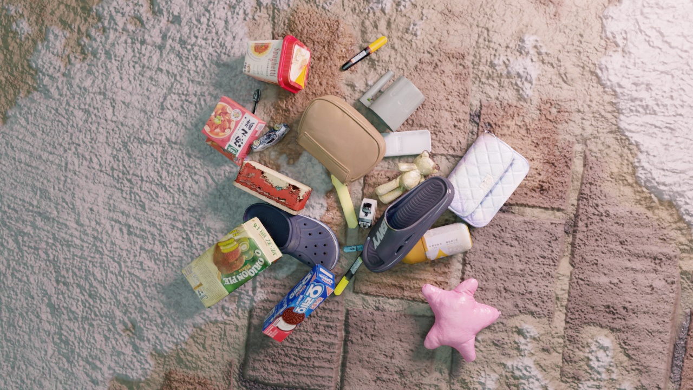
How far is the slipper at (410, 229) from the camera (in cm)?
109.7
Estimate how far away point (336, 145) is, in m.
1.085
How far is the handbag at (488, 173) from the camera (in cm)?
110.9
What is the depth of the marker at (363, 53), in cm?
116.3
